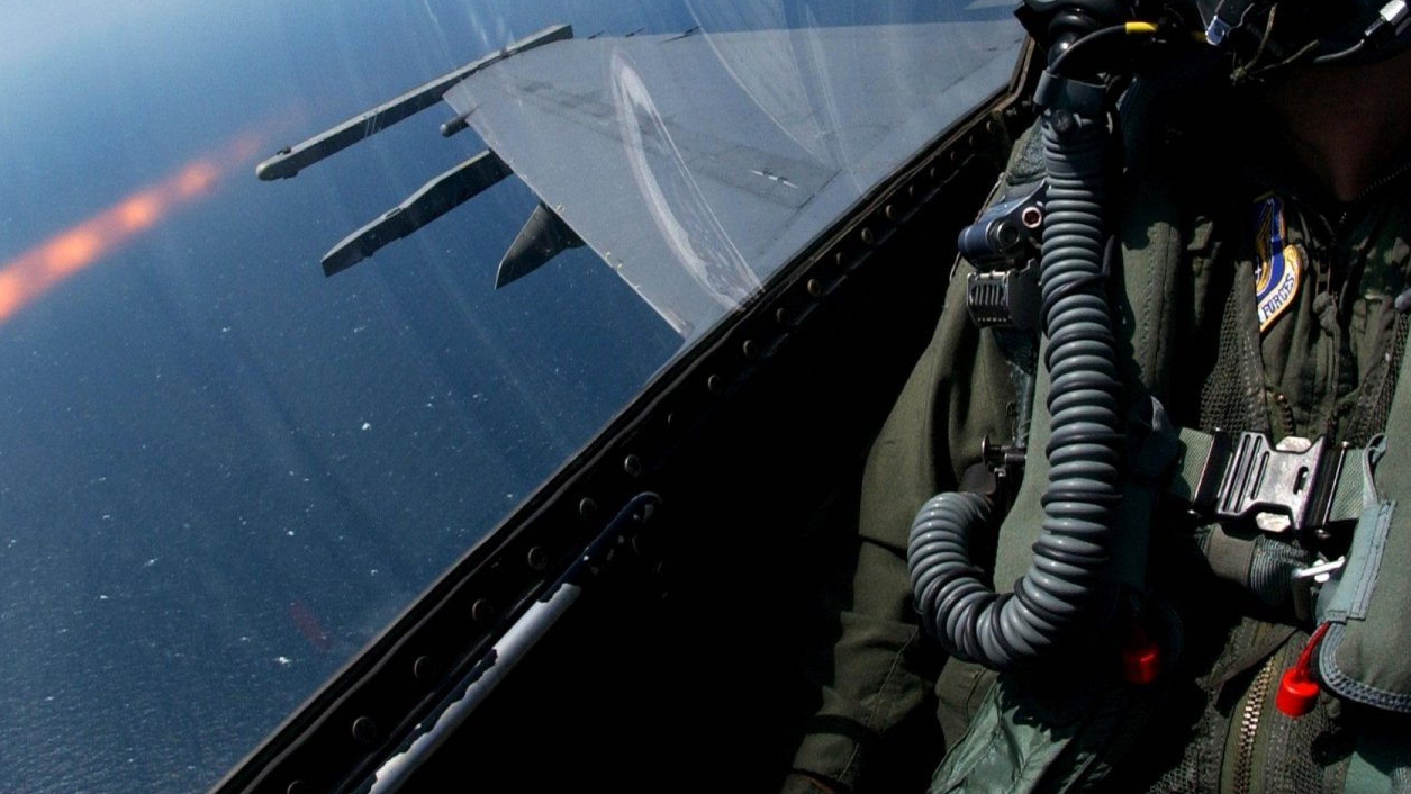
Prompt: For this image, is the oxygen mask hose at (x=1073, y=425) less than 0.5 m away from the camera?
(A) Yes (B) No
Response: B

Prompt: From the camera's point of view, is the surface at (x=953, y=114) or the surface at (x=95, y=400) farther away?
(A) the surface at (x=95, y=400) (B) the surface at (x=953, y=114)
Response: B

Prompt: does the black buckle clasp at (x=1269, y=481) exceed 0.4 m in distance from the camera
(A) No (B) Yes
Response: B

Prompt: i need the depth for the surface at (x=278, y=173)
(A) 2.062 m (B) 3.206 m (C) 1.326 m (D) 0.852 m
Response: D

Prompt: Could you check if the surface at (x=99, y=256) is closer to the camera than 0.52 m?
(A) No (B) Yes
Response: A

